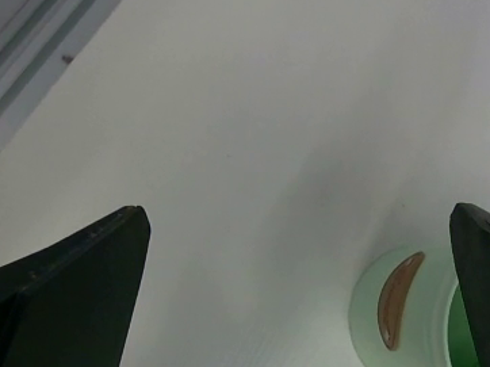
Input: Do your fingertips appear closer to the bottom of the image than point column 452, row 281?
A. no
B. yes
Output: A.
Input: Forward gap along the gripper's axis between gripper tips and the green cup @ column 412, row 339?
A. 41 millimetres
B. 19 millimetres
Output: B.
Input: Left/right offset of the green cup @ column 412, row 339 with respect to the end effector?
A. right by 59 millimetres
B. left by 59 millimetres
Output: A.
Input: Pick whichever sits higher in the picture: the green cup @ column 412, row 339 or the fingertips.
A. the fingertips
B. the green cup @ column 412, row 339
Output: A.
